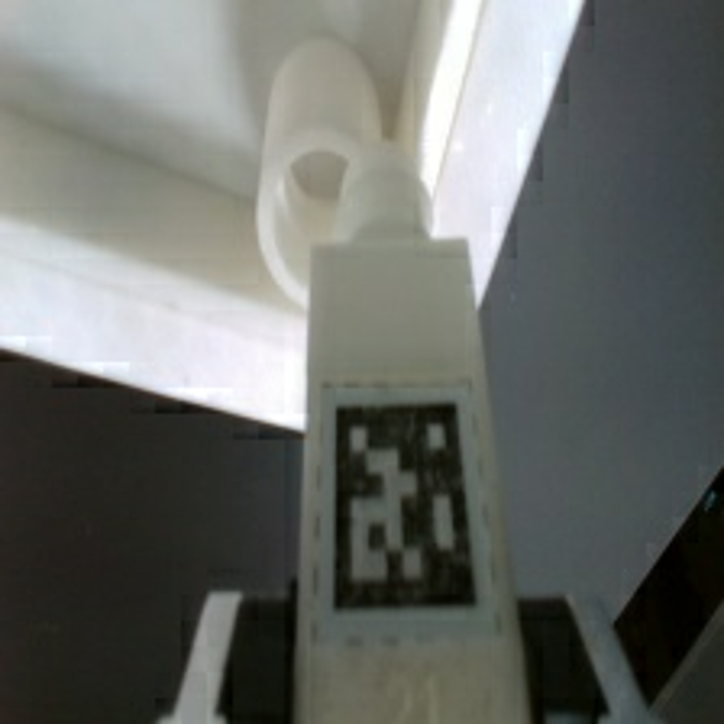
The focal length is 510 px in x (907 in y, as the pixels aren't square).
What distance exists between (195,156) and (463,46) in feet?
0.260

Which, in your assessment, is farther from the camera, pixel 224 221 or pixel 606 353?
pixel 606 353

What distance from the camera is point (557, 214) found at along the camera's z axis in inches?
6.63

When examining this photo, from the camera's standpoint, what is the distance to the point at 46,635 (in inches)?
10.02

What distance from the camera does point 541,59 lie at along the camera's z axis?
115 mm

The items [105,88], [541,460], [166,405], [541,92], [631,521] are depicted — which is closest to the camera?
[541,92]

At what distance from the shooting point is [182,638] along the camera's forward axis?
0.262 metres

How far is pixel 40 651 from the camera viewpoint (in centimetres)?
26.0

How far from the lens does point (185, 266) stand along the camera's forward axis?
13.5 centimetres

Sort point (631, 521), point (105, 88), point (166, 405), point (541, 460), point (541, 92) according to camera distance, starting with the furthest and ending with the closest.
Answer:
point (631, 521)
point (541, 460)
point (166, 405)
point (105, 88)
point (541, 92)

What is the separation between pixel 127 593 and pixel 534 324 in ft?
0.643

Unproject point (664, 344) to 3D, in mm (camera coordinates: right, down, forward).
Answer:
(113, -3, 195)

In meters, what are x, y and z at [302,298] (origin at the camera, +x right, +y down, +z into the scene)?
(-0.018, -0.009, 0.138)

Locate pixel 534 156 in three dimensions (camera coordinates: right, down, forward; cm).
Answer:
(5.2, -3.5, 15.9)

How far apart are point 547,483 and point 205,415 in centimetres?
14.6

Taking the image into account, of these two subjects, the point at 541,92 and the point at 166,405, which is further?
the point at 166,405

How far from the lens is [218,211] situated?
14.7cm

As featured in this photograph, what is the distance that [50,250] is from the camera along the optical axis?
0.421 ft

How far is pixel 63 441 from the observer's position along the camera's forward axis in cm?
19.9

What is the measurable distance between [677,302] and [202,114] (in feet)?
0.547

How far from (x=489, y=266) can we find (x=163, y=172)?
0.093 m

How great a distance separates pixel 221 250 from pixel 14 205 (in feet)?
0.162
